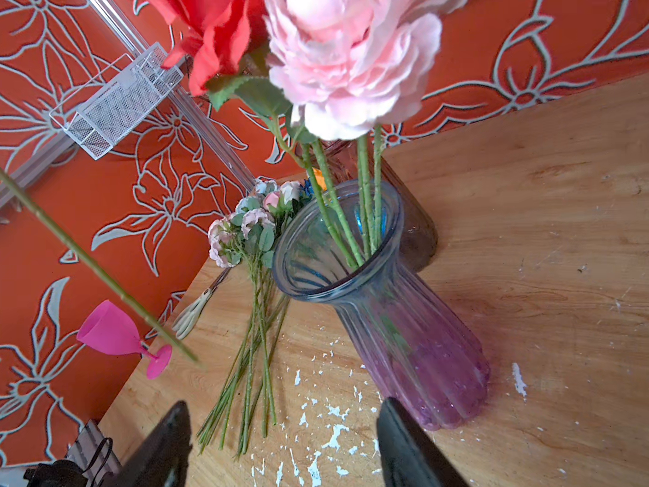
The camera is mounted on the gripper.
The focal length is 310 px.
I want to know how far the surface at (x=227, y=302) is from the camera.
64.8 cm
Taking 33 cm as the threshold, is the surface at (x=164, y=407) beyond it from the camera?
yes
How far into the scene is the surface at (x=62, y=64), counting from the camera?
63.3 cm
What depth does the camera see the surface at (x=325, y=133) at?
13.1 cm
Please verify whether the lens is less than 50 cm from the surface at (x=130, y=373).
no
